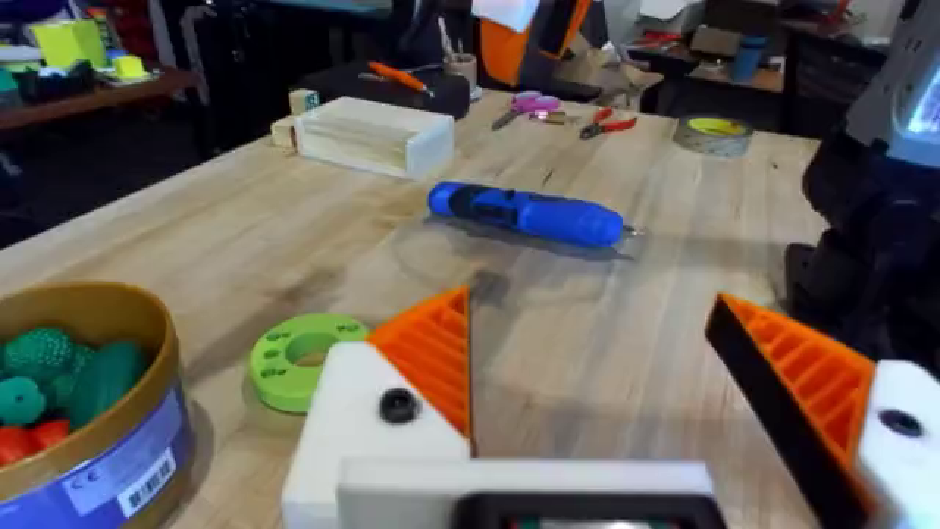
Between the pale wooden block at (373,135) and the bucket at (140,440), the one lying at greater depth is the pale wooden block.
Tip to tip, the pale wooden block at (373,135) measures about 21.4 centimeters.
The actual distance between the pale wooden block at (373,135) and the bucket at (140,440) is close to 50.4 centimeters.
